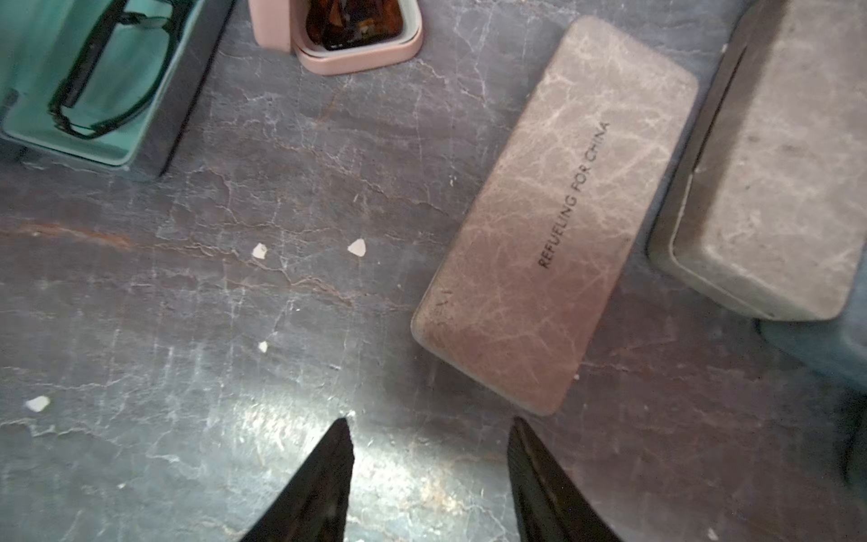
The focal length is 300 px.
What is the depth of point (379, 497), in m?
0.142
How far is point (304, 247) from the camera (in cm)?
15.3
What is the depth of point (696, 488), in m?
0.150
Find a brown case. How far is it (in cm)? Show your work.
Pixel: (516, 298)
Endpoints: (476, 379), (651, 50)
Size in the image = sqrt((651 - 476)^2 + (379 - 50)^2) = 373 px
Real size ≈ 15.6 cm
Depth = focal length * real size / size in the image = 300 * 15.6 / 373 = 12.5 cm
